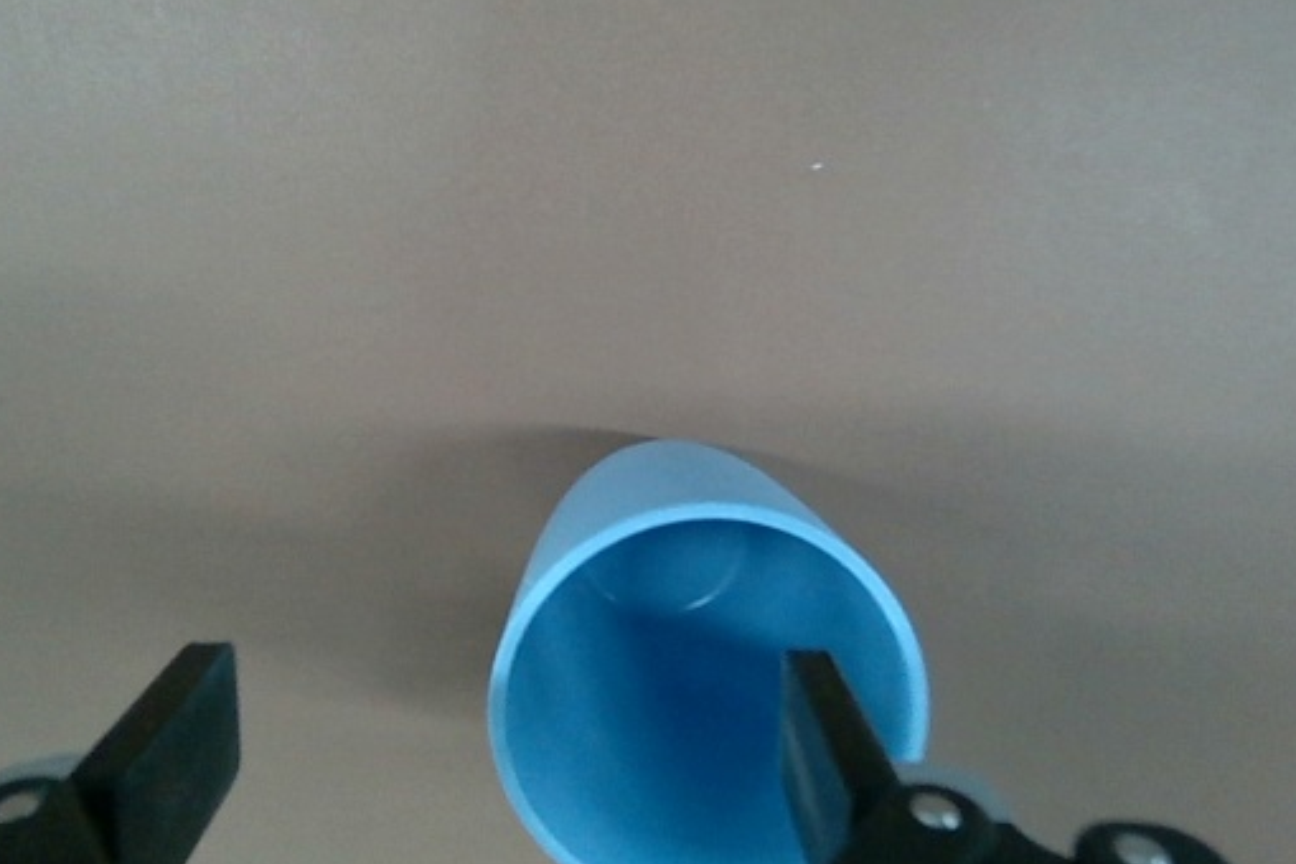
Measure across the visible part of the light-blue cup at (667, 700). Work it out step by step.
True size ≈ 7.7 cm
Endpoints: (534, 833), (833, 535)
Size in pixels = √((833 − 534)² + (833 − 535)²) = 422 px
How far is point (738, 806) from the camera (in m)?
0.204
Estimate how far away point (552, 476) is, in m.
0.277
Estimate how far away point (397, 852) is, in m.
0.290
